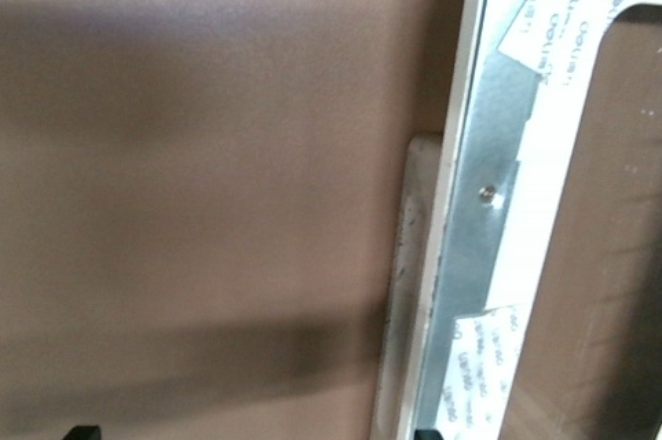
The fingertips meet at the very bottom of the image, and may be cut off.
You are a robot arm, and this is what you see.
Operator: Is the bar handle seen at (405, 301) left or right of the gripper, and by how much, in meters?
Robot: Right by 0.048 m.
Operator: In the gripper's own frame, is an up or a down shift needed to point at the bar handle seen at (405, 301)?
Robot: Up.
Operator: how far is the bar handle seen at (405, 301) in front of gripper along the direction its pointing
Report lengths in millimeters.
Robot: 43 mm.
